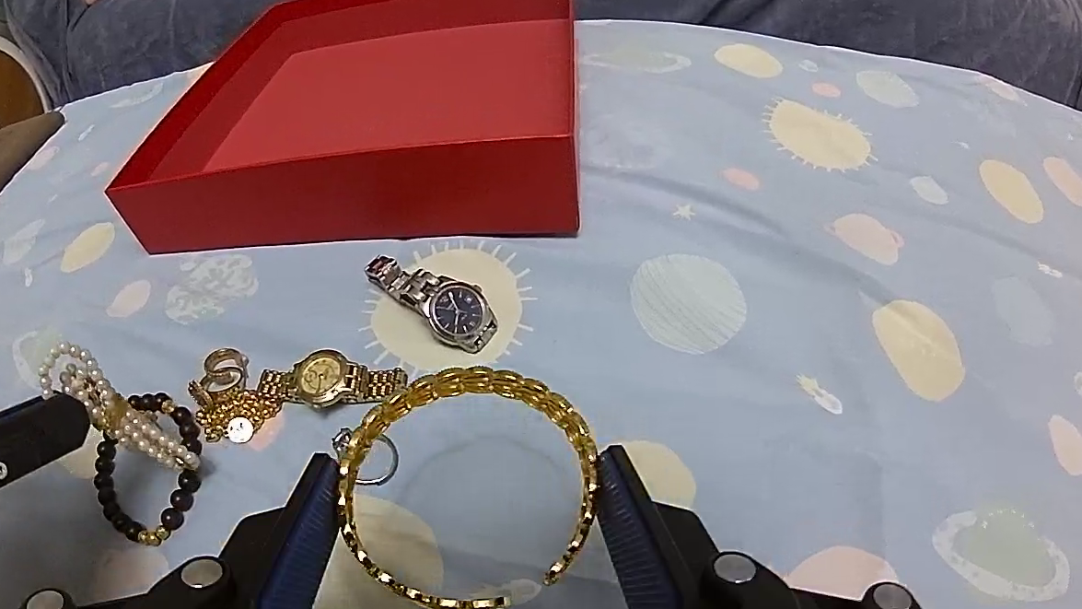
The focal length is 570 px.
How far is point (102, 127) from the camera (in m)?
0.435
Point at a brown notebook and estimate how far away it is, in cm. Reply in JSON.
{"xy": [10, 148], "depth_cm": 44.9}
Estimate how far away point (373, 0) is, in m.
0.385
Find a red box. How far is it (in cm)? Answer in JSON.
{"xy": [409, 107], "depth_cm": 33.0}
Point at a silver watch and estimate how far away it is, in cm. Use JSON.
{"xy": [455, 310], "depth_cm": 21.1}
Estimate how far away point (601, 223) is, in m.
0.240
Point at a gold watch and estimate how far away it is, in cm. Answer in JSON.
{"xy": [322, 381], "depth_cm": 20.0}
